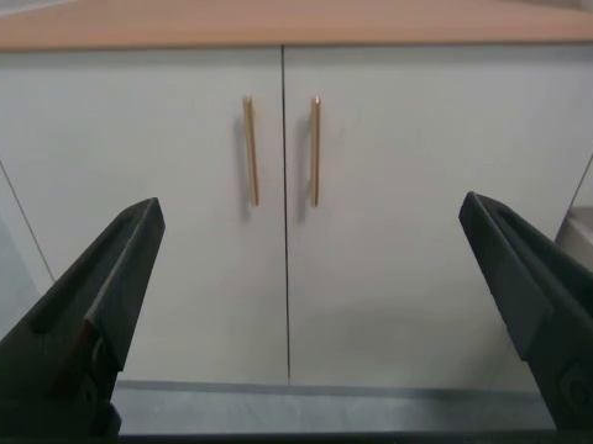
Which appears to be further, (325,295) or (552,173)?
(325,295)

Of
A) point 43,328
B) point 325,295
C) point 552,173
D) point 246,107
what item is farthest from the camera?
point 325,295

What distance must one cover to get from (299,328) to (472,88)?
17.73 inches

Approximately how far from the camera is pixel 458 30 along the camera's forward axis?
417mm

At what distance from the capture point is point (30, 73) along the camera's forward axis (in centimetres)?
45.2

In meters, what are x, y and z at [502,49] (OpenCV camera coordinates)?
(0.217, -0.182, 0.431)

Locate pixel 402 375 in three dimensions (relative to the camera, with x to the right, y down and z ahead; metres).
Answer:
(0.199, 0.290, 0.760)

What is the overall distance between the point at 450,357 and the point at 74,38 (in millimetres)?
743

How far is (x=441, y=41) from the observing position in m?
0.421

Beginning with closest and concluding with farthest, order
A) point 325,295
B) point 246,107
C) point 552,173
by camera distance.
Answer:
point 246,107 → point 552,173 → point 325,295

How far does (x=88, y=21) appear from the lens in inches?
19.34

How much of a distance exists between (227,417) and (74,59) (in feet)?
2.378

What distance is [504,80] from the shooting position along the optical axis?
0.450 meters

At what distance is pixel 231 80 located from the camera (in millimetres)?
453

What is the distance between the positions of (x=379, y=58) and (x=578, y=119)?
0.248 meters

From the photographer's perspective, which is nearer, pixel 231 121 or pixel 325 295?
pixel 231 121

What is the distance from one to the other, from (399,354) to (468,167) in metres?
0.377

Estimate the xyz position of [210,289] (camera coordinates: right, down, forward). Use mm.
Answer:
(-137, 107, 640)

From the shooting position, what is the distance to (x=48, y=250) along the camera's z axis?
602 mm

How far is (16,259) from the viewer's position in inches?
23.42

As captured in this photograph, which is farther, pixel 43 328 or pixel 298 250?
pixel 298 250

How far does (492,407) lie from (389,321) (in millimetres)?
369

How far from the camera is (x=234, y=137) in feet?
1.616
